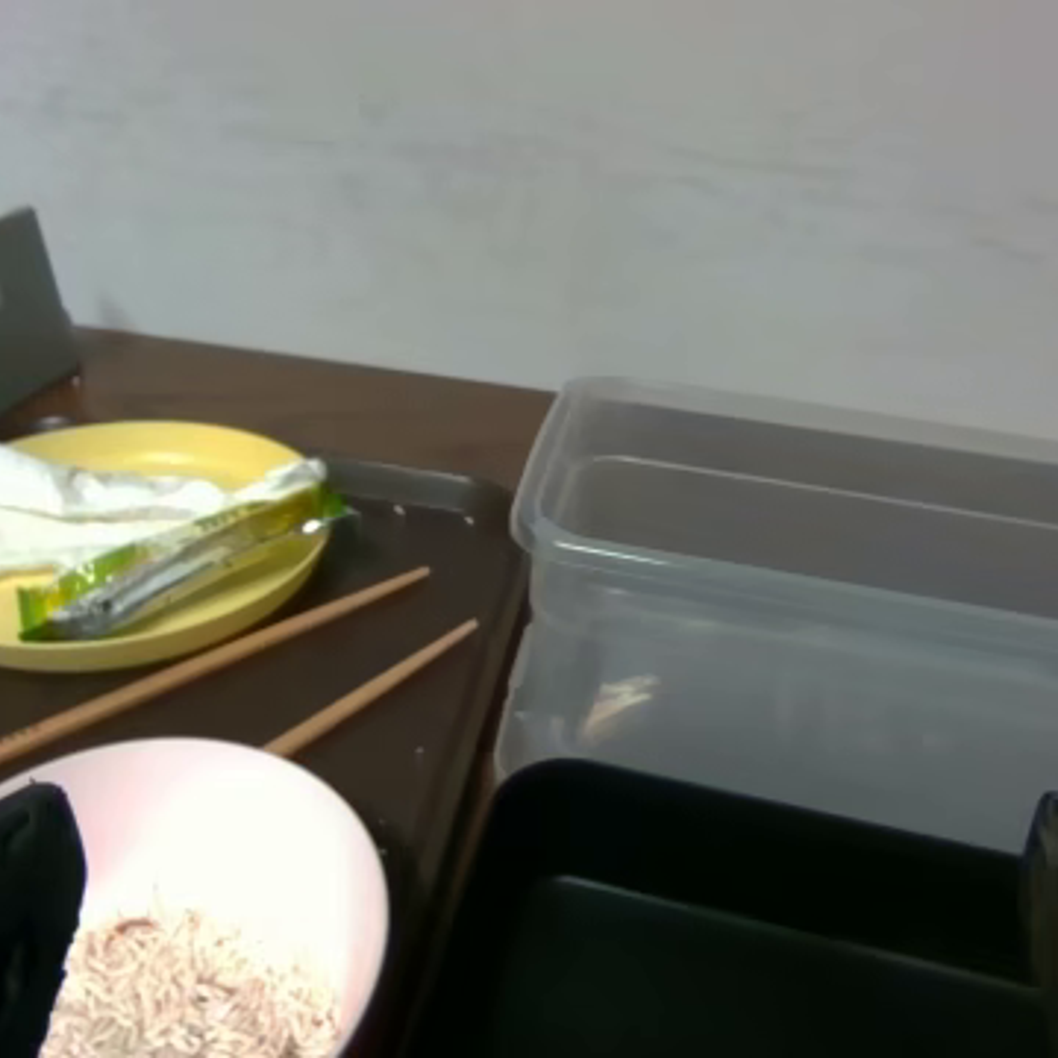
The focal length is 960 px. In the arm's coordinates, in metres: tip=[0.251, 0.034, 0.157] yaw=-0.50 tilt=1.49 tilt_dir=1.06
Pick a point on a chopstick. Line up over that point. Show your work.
Chopstick: pixel (7, 747)
Where the gripper would land: below the picture
Error right in the picture ≈ -0.170 m
Error up in the picture ≈ 0.171 m
Picture right, in the arm's axes = (cos(yaw), sin(yaw)) = (cos(-0.50), sin(-0.50)) = (0.878, -0.479)
Picture up, in the arm's axes = (-sin(yaw), cos(yaw)) = (0.479, 0.878)
Move = error right × picture right + error up × picture up = -0.170 × (0.878, -0.479) + 0.171 × (0.479, 0.878) = (-0.067, 0.232) m
New position = tip + move = (0.251, 0.034) + (-0.067, 0.232) = (0.184, 0.266) m
Length of the move = √((-0.067)² + 0.232²) = 0.241 m
Already lined up (within 0.02 m)? 0.241 ≥ 0.02, so no
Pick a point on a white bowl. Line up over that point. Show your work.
White bowl: pixel (224, 836)
Where the gripper would land: below the picture
Error right in the picture ≈ -0.081 m
Error up in the picture ≈ 0.120 m
Picture right, in the arm's axes = (cos(yaw), sin(yaw)) = (cos(-0.50), sin(-0.50)) = (0.878, -0.479)
Picture up, in the arm's axes = (-sin(yaw), cos(yaw)) = (0.479, 0.878)
Move = error right × picture right + error up × picture up = -0.081 × (0.878, -0.479) + 0.120 × (0.479, 0.878) = (-0.014, 0.144) m
New position = tip + move = (0.251, 0.034) + (-0.014, 0.144) = (0.237, 0.178) m
Length of the move = √((-0.014)² + 0.144²) = 0.145 m
Already lined up (within 0.02 m)? 0.145 ≥ 0.02, so no
